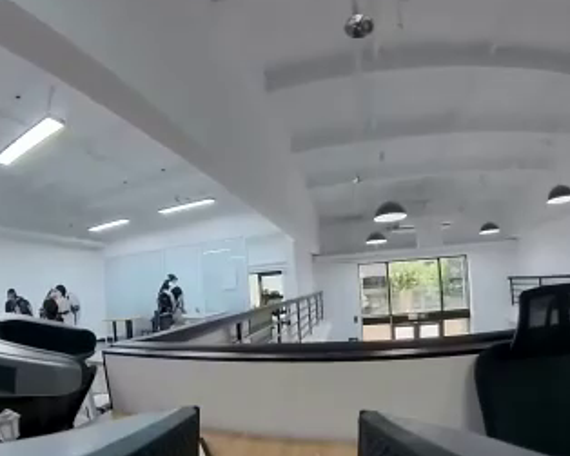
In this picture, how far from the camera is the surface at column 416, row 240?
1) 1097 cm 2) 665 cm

2) 665 cm

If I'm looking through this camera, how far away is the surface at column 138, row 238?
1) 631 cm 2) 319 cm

1) 631 cm

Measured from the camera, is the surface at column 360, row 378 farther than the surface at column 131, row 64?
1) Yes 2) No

2) No

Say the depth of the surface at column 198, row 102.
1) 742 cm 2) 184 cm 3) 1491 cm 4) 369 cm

2) 184 cm

